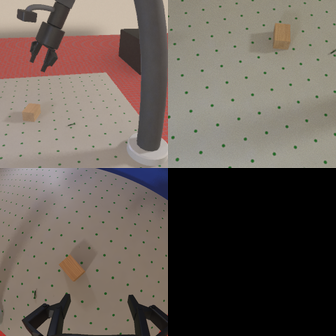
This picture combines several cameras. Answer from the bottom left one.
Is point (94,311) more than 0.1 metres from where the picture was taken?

yes

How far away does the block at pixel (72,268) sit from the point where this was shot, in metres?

~0.225 metres

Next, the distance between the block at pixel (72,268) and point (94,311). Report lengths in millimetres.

~113 millimetres

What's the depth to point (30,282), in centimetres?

~25.1 centimetres

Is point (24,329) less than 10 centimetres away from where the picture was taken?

no

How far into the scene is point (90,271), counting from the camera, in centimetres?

~24.8 centimetres

